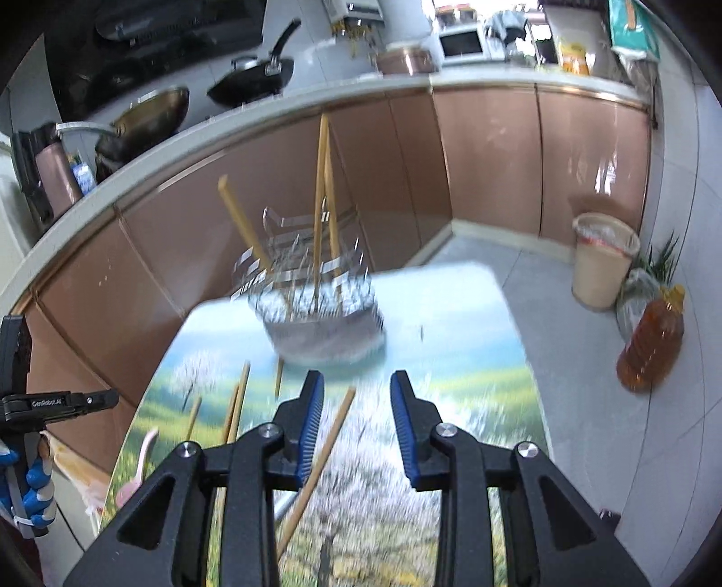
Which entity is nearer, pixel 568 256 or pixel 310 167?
pixel 310 167

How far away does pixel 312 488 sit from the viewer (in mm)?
224

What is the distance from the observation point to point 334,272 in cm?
28.6

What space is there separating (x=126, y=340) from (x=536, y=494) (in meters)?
0.66

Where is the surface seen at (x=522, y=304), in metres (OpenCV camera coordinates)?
(0.598, -0.001, 0.881)

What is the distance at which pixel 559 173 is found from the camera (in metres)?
0.74

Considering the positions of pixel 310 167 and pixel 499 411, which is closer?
pixel 499 411

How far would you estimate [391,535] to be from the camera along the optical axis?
0.17 m

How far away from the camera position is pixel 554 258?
0.98 m

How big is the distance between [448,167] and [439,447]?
49.82 inches

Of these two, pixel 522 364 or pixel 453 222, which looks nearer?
pixel 522 364

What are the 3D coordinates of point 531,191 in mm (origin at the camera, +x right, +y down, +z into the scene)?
(694, -451, 882)

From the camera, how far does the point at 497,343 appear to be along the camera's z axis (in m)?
0.29

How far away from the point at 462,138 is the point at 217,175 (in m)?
0.95

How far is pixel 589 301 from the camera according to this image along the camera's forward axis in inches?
29.30

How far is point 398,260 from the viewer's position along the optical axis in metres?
1.03

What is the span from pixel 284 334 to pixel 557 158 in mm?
1071

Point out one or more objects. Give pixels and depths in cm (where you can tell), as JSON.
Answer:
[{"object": "holder", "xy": [316, 312], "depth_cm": 29.2}, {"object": "beige bin", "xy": [603, 260]}, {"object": "oil bottle", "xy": [650, 343]}, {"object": "pink spoon", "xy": [140, 461]}]
